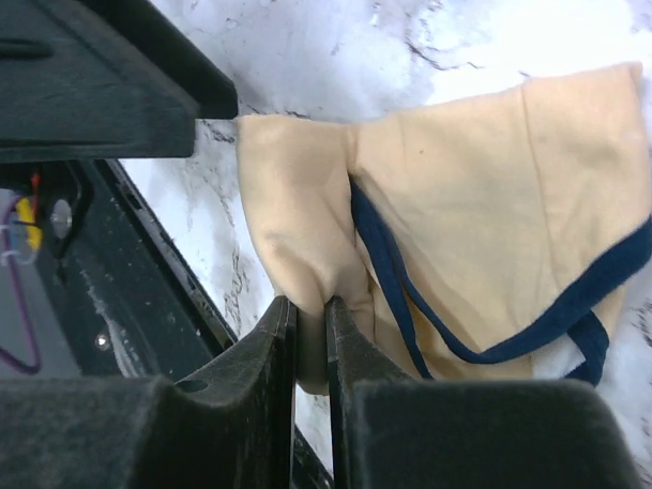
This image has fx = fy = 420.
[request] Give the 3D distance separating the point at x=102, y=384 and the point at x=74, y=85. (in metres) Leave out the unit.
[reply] 0.091
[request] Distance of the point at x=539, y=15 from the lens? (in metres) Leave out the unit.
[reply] 0.124
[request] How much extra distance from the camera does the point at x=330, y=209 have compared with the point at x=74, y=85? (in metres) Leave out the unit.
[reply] 0.040
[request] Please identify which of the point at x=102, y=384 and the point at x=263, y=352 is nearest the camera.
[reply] point at x=102, y=384
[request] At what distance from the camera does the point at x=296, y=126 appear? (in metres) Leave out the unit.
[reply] 0.134
